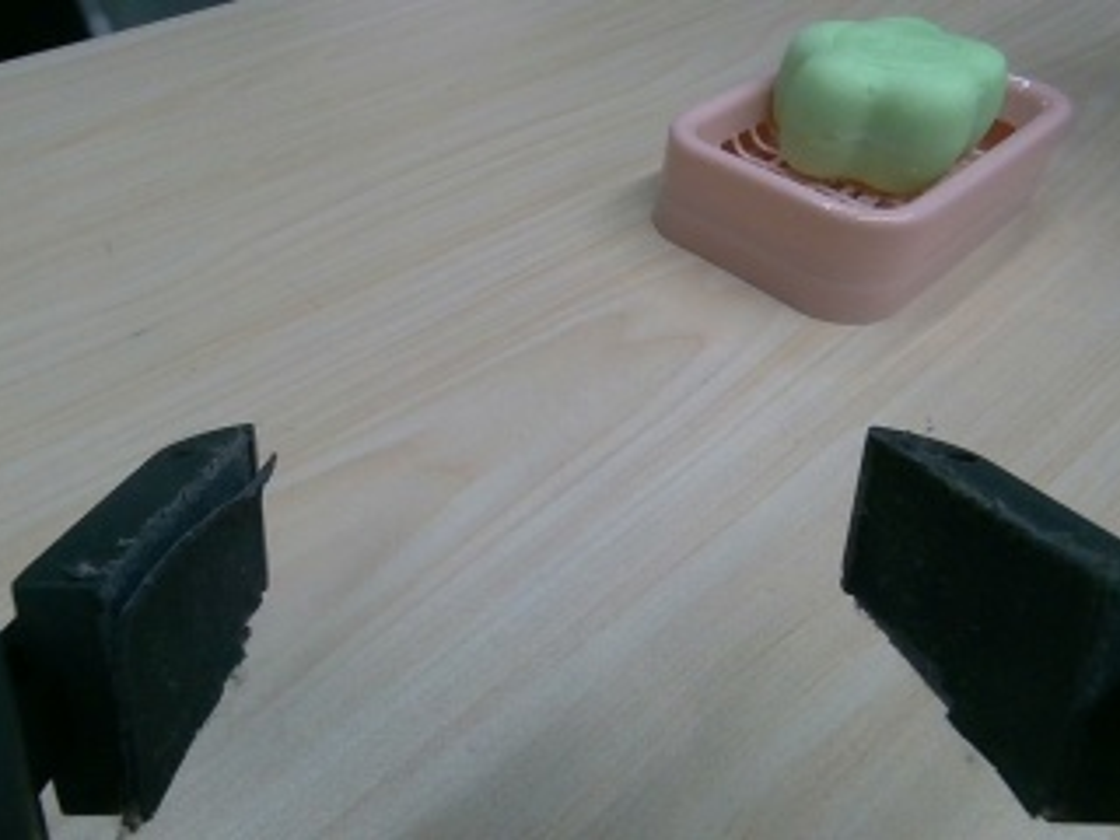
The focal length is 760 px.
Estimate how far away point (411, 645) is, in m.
0.160
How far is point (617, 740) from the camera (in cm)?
14.5
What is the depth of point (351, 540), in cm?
17.7
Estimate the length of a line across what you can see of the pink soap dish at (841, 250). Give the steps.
Physical size ≈ 12.1 cm
Edge pixels: (659, 199), (1027, 199)
Size in pixels = 1027 − 659 = 368 px
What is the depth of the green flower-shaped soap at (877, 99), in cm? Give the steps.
Physical size ≈ 6.3 cm
Edge pixels: (777, 79), (989, 123)
Size in pixels = √((989 − 777)² + (123 − 79)²) = 217 px
Distance from the camera = focal length × physical size / size in pixels = 760 × 6.3 / 217 = 22.1 cm
